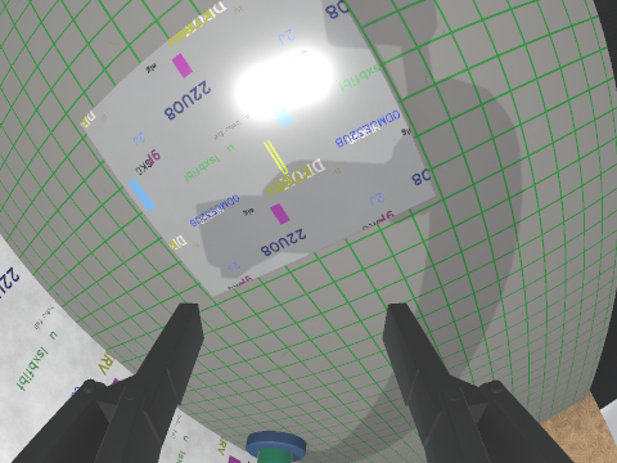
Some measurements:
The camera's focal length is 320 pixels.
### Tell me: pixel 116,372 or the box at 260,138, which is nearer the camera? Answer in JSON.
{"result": "box at 260,138"}

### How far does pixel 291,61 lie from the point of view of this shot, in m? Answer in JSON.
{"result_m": 0.114}

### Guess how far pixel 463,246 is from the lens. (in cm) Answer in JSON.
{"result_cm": 23.4}

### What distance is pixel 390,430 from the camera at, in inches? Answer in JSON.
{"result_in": 15.3}

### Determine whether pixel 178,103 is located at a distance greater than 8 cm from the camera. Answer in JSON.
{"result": true}

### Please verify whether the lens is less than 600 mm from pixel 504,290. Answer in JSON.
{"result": true}

